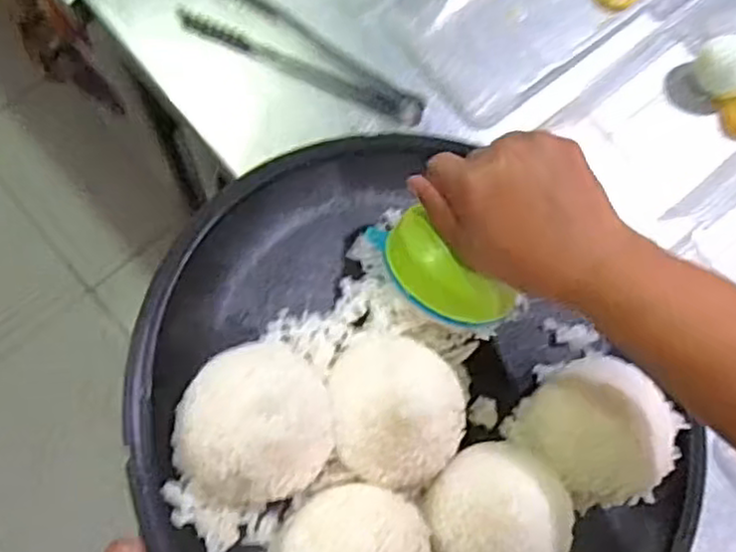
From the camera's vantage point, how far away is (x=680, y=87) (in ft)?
1.71

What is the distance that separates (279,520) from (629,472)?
197mm

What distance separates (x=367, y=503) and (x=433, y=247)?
0.14 metres

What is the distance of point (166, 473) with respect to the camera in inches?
14.31

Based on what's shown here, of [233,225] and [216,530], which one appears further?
[233,225]

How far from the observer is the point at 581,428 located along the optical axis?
0.41 metres

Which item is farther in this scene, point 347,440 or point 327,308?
point 327,308

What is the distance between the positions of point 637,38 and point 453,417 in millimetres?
330

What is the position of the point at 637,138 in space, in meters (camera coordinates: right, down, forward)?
(0.207, -0.106, 0.548)

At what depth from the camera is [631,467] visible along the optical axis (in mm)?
401

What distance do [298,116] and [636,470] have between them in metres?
0.31

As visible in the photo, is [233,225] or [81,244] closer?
[233,225]

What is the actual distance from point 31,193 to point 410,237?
46.76 inches

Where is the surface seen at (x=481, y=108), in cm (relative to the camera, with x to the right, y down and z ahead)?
(8.1, -11.9, 50.8)

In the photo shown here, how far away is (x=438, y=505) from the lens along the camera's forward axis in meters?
0.39

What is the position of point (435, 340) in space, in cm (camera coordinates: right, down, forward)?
(4.0, 3.9, 42.5)

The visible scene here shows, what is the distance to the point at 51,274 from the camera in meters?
1.39

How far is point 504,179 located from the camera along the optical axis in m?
0.36

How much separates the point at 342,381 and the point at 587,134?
0.30m

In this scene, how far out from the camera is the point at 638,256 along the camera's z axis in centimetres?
33.3

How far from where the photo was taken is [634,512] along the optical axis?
43.8cm

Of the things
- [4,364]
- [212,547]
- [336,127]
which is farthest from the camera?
[4,364]

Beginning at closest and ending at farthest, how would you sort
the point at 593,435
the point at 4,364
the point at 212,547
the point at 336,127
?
the point at 212,547 < the point at 593,435 < the point at 336,127 < the point at 4,364
